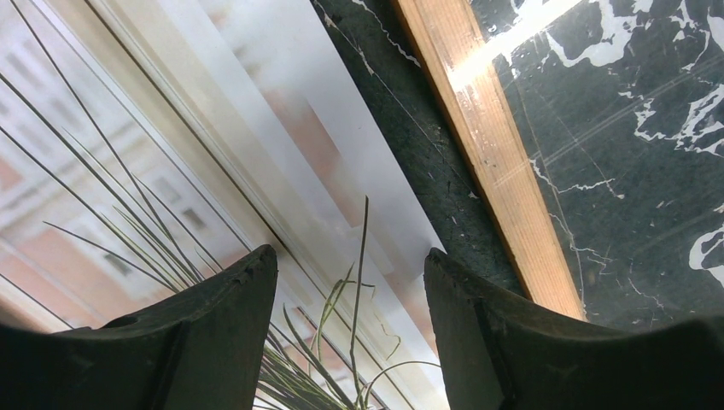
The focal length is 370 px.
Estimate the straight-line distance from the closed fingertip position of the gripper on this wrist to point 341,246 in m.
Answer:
0.004

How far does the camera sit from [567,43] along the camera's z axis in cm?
11.6

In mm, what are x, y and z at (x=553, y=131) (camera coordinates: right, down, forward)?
(70, -27, 130)

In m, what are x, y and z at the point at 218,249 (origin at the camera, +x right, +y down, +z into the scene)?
(-0.055, 0.017, 0.148)

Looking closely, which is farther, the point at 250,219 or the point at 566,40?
the point at 250,219

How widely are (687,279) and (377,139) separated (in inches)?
6.25

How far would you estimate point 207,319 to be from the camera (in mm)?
80

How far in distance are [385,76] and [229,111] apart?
0.172ft

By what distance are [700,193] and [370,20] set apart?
0.14 meters

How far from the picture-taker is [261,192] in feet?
0.45

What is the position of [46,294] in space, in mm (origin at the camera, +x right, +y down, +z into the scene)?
(-134, 37, 158)

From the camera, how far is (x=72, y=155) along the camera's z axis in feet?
0.42

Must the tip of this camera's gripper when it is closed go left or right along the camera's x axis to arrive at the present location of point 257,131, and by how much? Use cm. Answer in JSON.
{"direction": "left", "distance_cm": 3.1}

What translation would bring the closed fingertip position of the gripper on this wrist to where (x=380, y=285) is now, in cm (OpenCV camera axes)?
(1.3, 1.5, 0.9)

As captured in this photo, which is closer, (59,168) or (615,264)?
(59,168)

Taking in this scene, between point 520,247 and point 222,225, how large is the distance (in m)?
0.12

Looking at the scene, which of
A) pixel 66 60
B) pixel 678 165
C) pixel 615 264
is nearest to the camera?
pixel 66 60

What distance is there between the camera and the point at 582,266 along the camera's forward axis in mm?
160

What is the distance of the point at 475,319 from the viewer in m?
0.09

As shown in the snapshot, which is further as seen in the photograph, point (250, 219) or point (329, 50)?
point (250, 219)

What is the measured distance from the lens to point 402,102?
12.4cm

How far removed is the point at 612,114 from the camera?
5.02 inches

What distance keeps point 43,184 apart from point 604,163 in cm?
20.7

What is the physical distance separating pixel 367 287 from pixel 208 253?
6.7 cm

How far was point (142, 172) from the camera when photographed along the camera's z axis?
0.430ft

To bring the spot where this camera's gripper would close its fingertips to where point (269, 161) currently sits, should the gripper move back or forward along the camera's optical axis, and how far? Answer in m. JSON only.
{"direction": "back", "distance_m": 0.019}

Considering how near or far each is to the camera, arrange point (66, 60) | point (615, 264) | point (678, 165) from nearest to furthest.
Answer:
point (66, 60) < point (678, 165) < point (615, 264)
